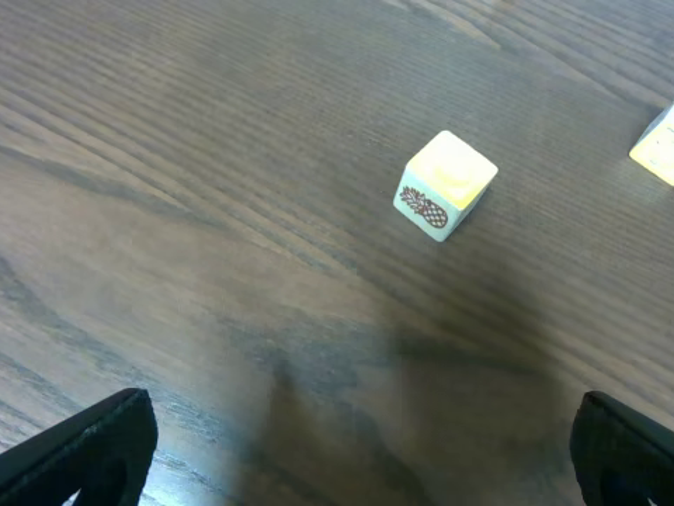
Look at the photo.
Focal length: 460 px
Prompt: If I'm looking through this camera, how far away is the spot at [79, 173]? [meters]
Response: Its depth is about 0.202 meters.

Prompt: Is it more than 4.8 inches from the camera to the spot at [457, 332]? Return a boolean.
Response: True

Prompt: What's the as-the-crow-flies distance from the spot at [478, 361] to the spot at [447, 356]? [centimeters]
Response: It comes to 1.3 centimeters.

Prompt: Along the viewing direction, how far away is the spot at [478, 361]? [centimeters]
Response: 18.2 centimeters, roughly.

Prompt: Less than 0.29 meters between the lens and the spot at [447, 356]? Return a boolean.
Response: True

